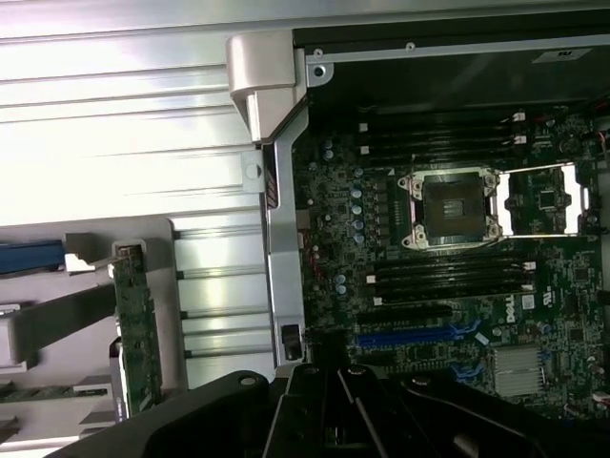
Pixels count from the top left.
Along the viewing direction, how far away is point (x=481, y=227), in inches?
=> It's 13.8 in away.
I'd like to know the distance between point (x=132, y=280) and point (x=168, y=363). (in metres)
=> Close to 0.107 m.
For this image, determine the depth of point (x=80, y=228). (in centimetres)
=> I'd estimate 36.4 cm.
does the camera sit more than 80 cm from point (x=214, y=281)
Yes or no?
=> no
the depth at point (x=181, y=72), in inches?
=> It's about 14.2 in away.
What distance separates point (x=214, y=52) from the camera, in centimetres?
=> Depth: 36.0 cm.
